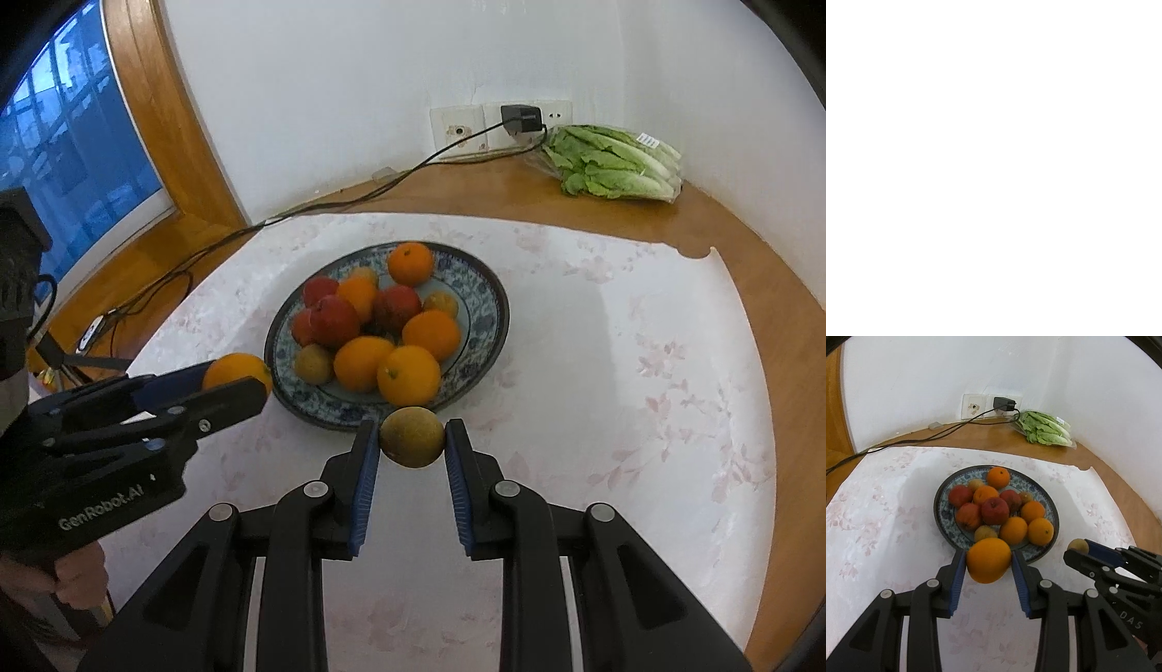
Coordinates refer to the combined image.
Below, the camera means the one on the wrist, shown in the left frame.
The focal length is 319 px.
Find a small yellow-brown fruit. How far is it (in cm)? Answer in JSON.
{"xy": [412, 437], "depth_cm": 11.1}
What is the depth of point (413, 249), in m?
0.233
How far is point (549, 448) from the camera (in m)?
0.155
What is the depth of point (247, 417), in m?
0.130
